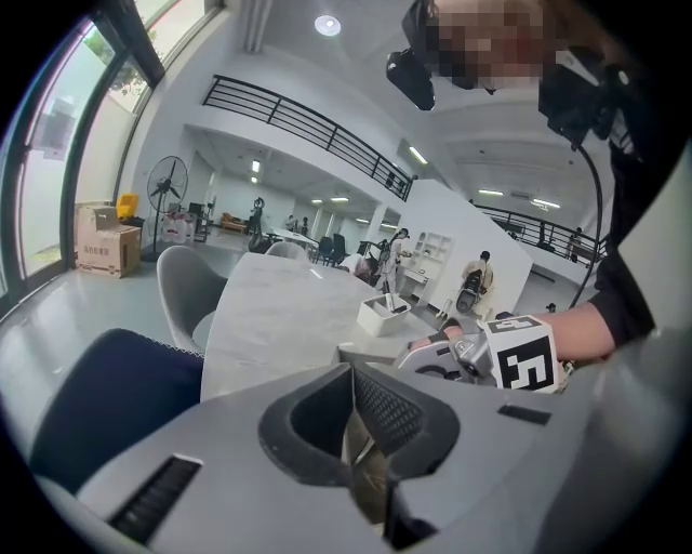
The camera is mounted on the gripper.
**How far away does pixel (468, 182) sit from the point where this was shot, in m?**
5.525 meters, roughly.

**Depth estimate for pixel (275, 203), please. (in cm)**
The camera is 593.5 centimeters from pixel (275, 203).

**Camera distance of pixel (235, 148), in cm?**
Pixel (235, 148) sits about 290.2 centimeters away.

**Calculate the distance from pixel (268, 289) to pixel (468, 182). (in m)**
Just about 8.629 meters.

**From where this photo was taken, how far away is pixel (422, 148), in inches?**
166.4 inches, roughly.

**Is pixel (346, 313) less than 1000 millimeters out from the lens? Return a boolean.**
true

